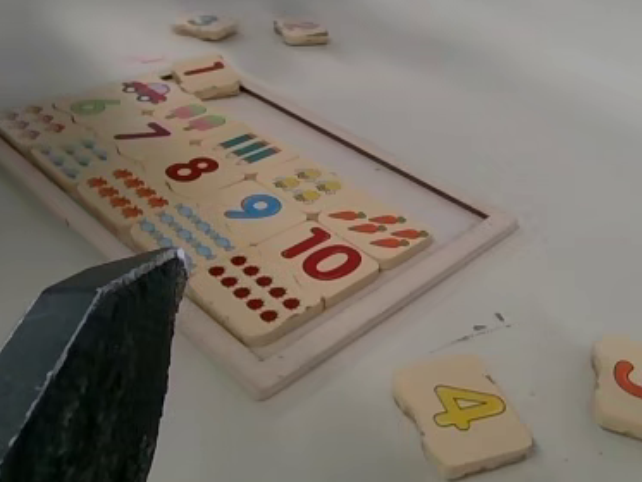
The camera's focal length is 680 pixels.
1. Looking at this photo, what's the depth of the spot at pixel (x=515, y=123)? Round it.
Approximately 33 cm.
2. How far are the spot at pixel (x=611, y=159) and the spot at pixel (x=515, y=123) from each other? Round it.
Roughly 5 cm.
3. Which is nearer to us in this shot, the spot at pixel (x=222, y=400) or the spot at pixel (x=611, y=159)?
Looks like the spot at pixel (x=222, y=400).
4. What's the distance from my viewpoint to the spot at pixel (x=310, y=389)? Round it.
Roughly 18 cm.
